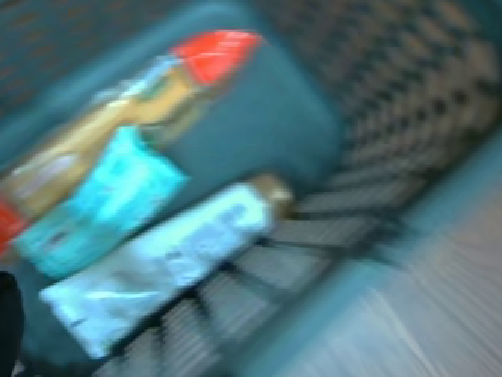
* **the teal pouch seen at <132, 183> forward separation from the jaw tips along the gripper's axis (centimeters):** 29
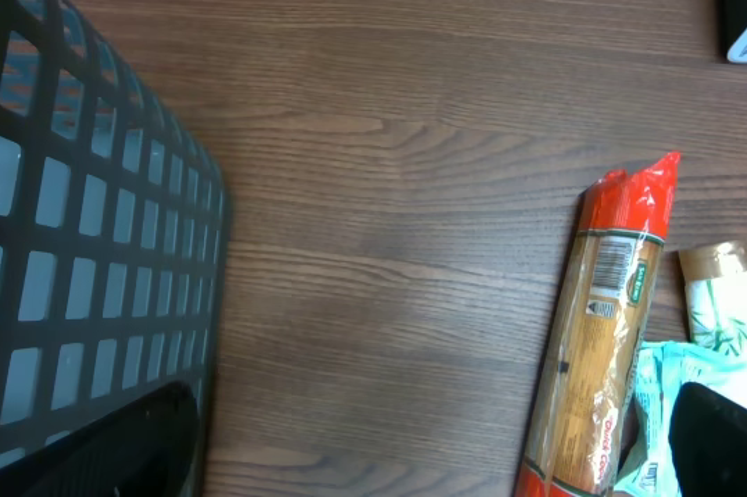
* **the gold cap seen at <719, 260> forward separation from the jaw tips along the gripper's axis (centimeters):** 23
